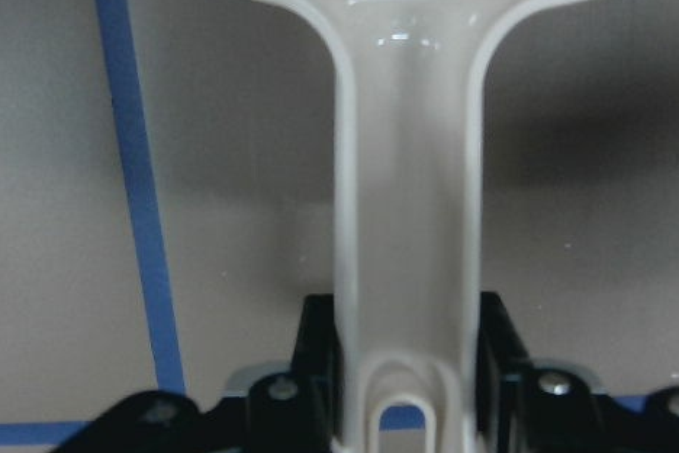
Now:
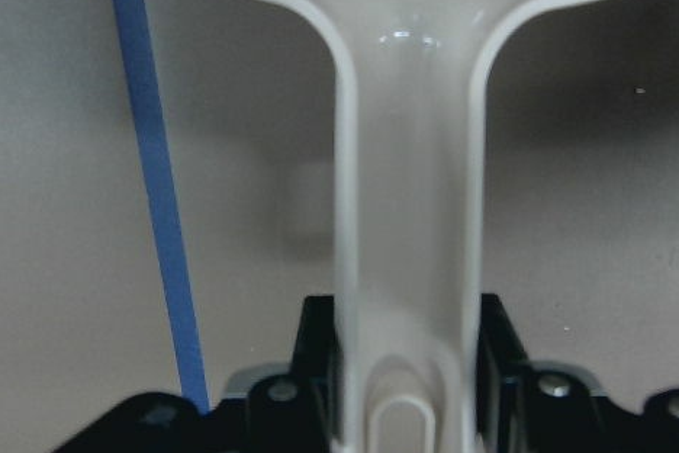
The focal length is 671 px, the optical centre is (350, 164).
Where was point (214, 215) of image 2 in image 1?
[186, 115]
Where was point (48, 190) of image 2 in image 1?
[14, 91]
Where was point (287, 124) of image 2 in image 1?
[261, 12]
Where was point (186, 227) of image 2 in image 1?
[157, 129]
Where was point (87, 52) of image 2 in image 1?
out of view
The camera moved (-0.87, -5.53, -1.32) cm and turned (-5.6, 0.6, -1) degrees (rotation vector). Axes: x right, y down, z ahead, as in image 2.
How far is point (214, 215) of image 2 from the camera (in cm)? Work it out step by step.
Same point in image 1: (186, 115)
Lens distortion: small
With the camera's turn undone = (186, 115) rotated by (5.6, -0.6, 1) degrees = (178, 45)
Parallax in y = 45 - 215 = -170 px
Pixels from centre = 45 - 164 = -119 px
Depth = (focal length * move down - pixels from centre * move ahead) / parallax = (671 * (-5.53) - (-119) * (-1.32)) / (-170) = (-3710.63 - 157.08) / (-170) = -3867.71 / (-170) = 22.8 cm
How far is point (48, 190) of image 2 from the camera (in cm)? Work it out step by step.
Same point in image 1: (14, 91)
Lens distortion: small
With the camera's turn undone = (14, 91) rotated by (5.6, -0.6, 1) degrees = (2, 17)
Parallax in y = 17 - 190 = -173 px
Pixels from centre = 17 - 164 = -147 px
Depth = (focal length * move down - pixels from centre * move ahead) / parallax = (671 * (-5.53) - (-147) * (-1.32)) / (-173) = (-3710.63 - 194.04) / (-173) = -3904.67 / (-173) = 22.6 cm
